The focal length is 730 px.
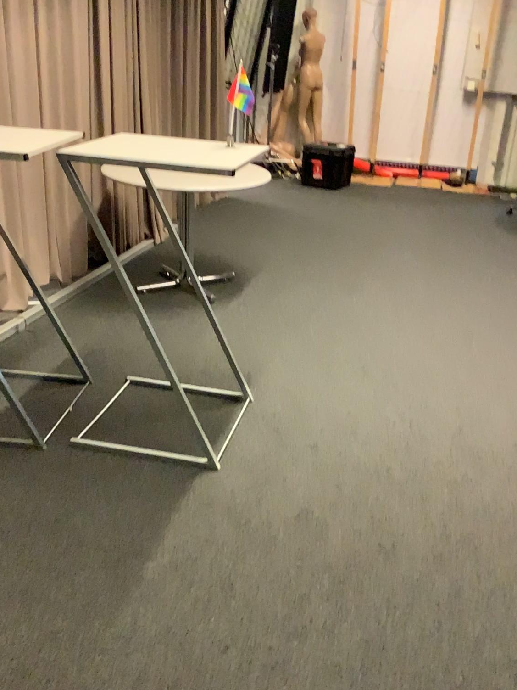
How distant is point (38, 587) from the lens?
6.87ft

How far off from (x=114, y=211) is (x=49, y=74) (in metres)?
0.99

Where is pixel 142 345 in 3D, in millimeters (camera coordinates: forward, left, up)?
(3701, 588, -6)

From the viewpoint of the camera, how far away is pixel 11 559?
86.4 inches

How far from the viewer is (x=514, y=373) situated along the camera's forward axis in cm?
367

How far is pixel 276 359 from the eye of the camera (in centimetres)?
363

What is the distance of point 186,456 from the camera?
2.76 m

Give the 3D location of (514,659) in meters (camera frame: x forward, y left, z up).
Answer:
(1.94, -0.68, -0.83)

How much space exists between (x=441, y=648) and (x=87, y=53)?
12.2 feet

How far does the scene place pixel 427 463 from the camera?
283 cm

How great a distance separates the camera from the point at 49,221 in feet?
13.6

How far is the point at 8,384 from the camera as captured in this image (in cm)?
319

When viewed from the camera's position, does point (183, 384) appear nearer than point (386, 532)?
No

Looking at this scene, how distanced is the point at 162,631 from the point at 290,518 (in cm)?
65

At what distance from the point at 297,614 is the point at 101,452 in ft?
3.48

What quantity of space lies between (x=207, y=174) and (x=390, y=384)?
1.52m

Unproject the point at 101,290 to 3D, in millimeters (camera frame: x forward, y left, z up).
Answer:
(4350, 937, 321)

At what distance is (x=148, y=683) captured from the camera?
1802mm

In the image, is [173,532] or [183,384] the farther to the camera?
[183,384]

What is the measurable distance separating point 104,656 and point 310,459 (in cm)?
116
